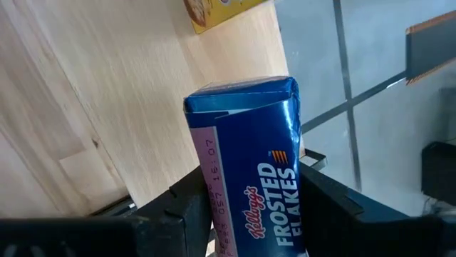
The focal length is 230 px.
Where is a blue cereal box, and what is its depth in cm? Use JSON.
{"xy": [243, 113], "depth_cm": 7.0}
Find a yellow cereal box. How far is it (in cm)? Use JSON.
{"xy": [209, 11], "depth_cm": 16.2}
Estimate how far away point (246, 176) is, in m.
0.076
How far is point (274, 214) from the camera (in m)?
0.078
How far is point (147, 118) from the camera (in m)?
0.198
